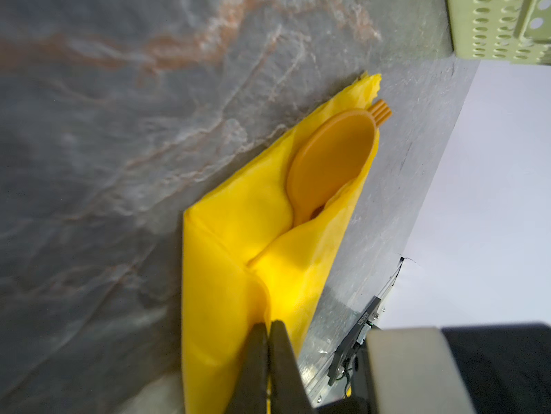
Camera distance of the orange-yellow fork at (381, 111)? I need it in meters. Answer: 0.126 m.
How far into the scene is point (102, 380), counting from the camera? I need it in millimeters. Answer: 64 mm.
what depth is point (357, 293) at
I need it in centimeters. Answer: 30.9 cm.
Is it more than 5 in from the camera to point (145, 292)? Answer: No.
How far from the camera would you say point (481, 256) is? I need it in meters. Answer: 0.555 m.
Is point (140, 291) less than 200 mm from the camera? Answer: Yes.
